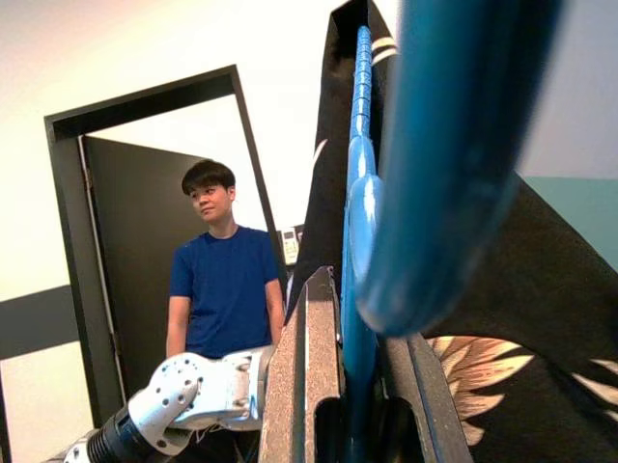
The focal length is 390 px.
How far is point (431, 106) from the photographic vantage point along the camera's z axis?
0.046 m

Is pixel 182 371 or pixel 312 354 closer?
pixel 312 354

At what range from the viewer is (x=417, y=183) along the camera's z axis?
0.048m

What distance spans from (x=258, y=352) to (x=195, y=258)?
3.226ft

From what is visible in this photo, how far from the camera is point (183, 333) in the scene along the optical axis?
1.182 metres

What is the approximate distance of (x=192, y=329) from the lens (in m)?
1.167

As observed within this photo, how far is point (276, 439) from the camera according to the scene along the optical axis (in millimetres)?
61

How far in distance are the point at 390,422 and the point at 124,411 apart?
32.2 centimetres

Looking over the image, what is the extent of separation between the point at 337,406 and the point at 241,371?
26.4 centimetres

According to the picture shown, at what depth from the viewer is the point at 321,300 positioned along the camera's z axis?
82mm

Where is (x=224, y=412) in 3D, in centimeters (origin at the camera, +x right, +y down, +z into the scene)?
(-6.4, 14.9, 29.2)

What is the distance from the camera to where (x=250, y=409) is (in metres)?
0.288

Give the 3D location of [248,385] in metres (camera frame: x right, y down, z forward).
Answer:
(-0.046, 0.129, 0.296)

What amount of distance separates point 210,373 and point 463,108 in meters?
0.315

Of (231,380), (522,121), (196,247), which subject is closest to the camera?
(522,121)

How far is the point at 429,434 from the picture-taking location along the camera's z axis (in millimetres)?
61
